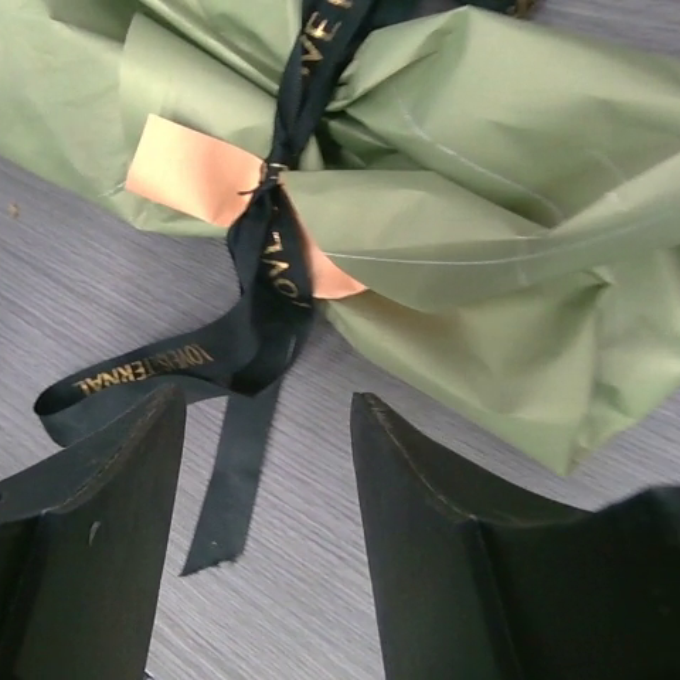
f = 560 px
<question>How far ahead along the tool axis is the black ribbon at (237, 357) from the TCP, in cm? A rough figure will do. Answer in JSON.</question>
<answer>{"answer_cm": 5}</answer>
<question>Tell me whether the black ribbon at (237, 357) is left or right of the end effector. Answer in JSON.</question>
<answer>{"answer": "left"}</answer>
